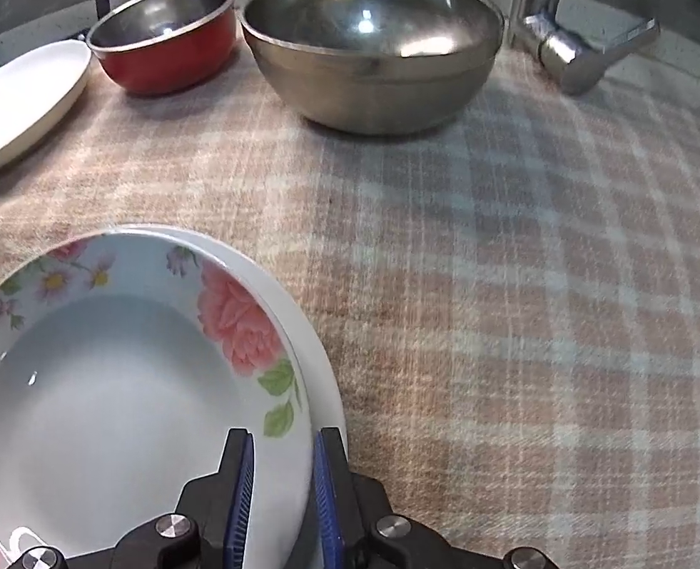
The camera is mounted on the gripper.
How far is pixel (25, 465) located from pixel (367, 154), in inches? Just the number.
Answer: 9.3
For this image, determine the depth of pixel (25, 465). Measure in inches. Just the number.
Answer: 5.7
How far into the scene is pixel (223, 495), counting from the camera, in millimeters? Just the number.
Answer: 83
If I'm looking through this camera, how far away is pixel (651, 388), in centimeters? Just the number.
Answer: 17.9
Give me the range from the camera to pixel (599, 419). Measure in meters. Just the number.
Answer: 0.172
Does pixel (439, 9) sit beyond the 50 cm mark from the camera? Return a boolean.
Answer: False
